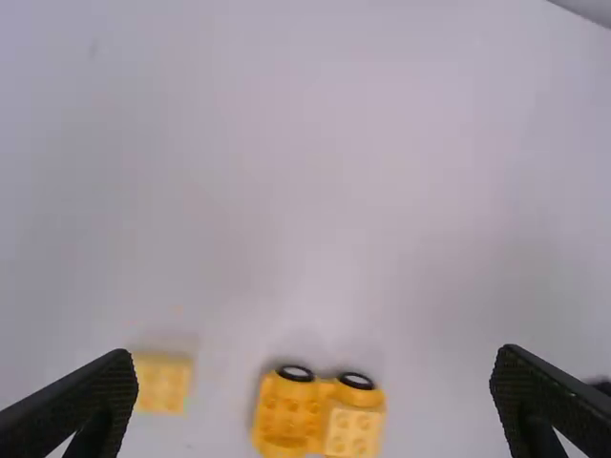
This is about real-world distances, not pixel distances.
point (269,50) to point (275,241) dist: 6 inches
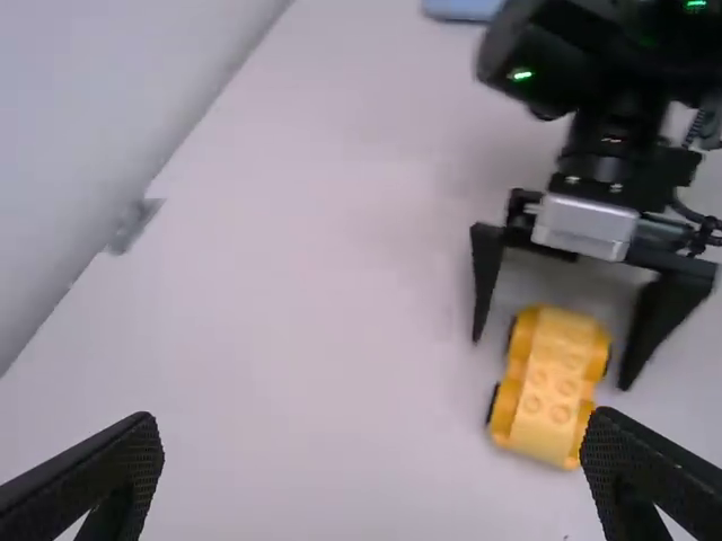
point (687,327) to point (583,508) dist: 6 inches
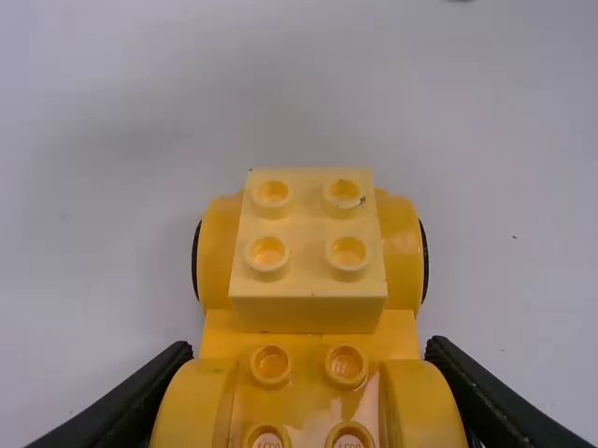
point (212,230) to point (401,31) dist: 7 inches
